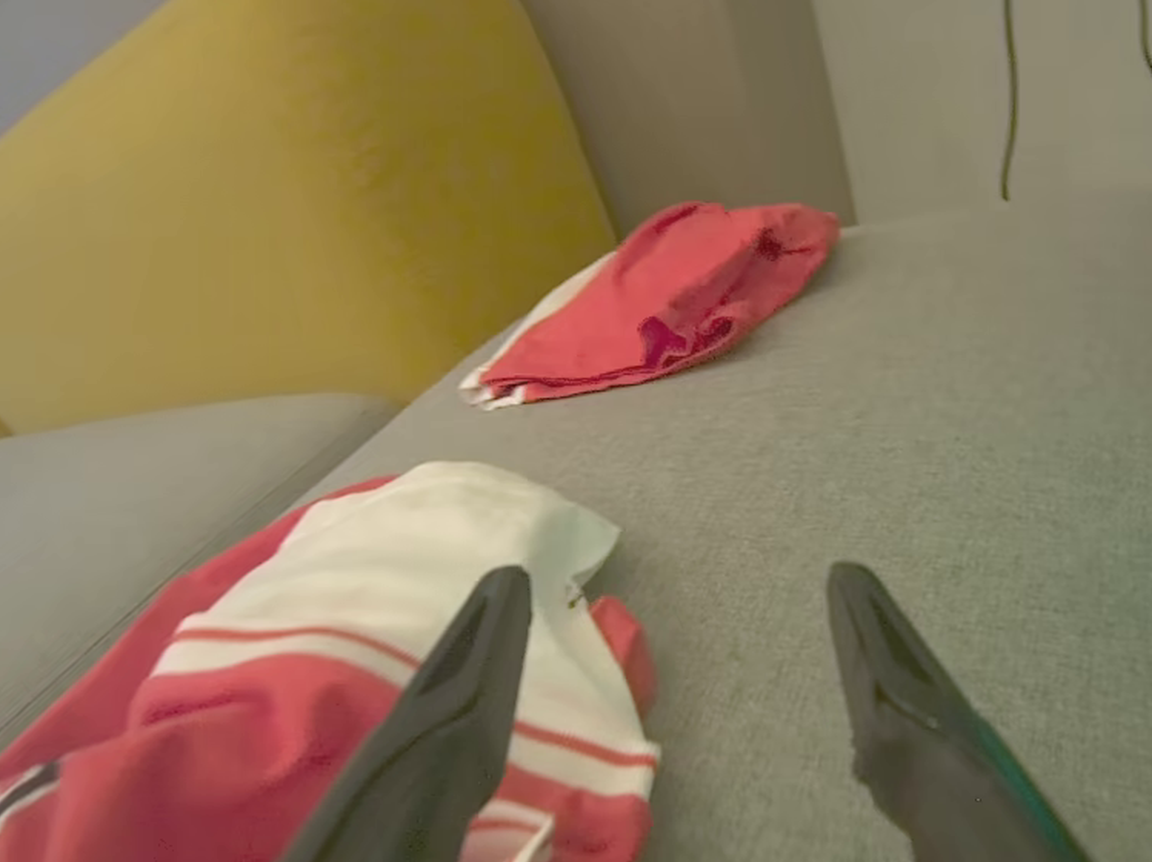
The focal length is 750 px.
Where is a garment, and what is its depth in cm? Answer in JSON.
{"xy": [657, 308], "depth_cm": 34.1}
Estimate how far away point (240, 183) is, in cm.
62.8
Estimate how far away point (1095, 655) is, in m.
0.182
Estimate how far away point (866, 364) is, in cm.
31.2
